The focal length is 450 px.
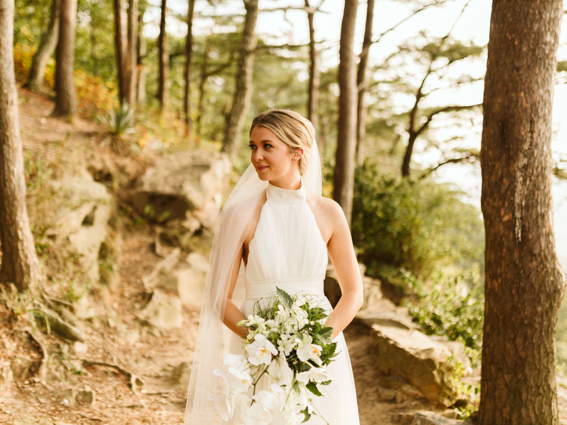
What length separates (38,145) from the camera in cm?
773

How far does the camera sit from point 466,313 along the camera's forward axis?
601 centimetres

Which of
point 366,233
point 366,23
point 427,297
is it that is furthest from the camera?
point 366,23

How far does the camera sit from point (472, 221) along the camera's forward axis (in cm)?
1172

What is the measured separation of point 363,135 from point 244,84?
15.2 feet

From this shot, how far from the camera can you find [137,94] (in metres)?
14.5

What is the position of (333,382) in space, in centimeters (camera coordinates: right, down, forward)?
(29, 97, 255)

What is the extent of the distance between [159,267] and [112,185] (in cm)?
201

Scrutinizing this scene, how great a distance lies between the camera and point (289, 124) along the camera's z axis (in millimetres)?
2463

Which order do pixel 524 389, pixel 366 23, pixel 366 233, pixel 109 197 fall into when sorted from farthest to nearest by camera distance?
pixel 366 23 > pixel 366 233 > pixel 109 197 > pixel 524 389

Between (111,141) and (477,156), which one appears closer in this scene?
(111,141)

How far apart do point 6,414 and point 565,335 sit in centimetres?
2387

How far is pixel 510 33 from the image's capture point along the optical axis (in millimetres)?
3329

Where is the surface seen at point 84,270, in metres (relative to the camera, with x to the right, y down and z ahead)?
(-2.95, 0.87, 6.62)

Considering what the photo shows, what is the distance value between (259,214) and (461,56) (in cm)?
1130

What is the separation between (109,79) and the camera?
17.5 metres

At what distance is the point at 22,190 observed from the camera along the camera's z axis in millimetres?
5219

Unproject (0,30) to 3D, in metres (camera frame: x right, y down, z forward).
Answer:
(-3.19, -2.04, 5.00)

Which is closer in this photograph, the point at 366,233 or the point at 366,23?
the point at 366,233

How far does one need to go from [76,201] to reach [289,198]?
5.52m

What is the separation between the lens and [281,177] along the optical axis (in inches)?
99.0

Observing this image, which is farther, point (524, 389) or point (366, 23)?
point (366, 23)

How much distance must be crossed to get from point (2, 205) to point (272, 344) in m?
4.53
